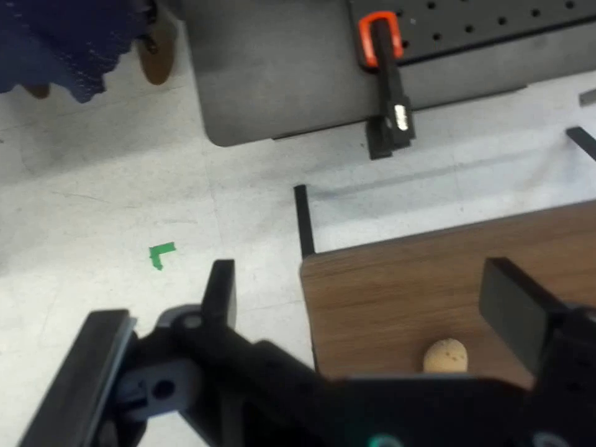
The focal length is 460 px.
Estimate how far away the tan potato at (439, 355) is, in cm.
43.9
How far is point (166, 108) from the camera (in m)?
1.199
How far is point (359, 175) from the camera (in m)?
1.173
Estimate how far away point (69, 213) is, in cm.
124.4
